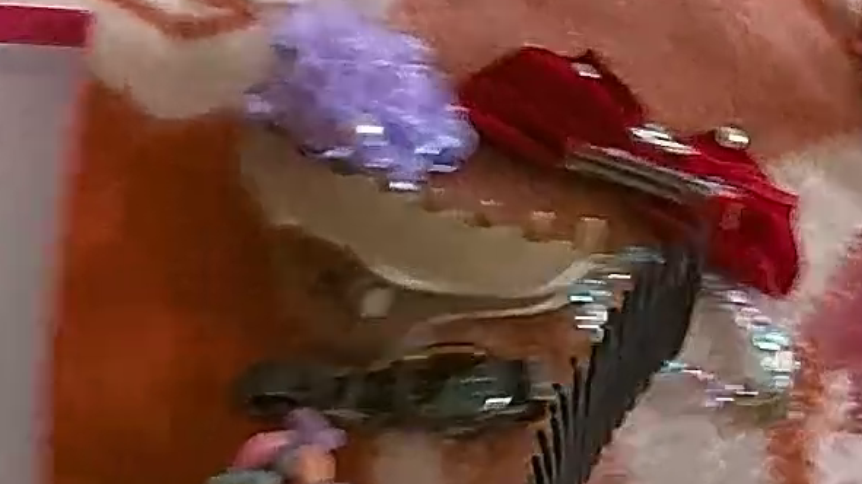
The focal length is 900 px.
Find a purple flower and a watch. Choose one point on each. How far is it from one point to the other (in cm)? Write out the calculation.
Purple flower: pixel (358, 89), depth ≈ 25.8 cm
Watch: pixel (393, 388), depth ≈ 24.5 cm
Offset across the image ≈ 8.9 cm
Depth offset = 25.8 - 24.5 = 1.3 cm
Distance = √(offset across the image² + depth offset²) = √(8.9² + 1.3²) = 9.0 cm
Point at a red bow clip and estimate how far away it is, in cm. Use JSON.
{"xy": [642, 152], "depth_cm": 29.7}
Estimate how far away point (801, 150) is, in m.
0.349
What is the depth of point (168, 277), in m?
0.256
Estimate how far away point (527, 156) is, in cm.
30.0
